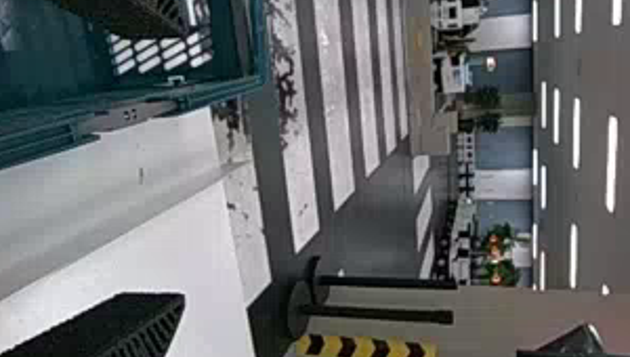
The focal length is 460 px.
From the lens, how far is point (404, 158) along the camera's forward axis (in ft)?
19.724

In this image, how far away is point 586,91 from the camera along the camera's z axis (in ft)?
22.274

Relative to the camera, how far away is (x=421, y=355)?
237.6 centimetres

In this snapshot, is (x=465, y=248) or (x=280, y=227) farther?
(x=465, y=248)

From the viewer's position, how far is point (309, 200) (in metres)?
2.881

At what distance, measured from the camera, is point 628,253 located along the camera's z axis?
4.919m

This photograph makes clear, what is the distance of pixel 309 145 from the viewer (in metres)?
2.888

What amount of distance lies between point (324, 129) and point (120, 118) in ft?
9.565

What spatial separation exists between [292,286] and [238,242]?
2.127 ft

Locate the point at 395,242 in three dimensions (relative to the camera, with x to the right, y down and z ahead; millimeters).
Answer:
(982, 769, 5446)

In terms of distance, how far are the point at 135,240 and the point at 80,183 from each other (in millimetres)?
81

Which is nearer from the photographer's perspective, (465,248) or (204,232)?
(204,232)

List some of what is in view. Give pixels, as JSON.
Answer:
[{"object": "yellow-and-black band", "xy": [366, 351]}]

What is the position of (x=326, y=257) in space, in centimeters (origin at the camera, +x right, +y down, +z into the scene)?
(8.8, 54.4, 317.6)

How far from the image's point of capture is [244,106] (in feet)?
7.034

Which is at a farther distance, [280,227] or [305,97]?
[305,97]

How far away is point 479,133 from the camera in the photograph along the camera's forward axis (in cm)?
1314.0

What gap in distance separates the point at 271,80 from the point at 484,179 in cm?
1208.1
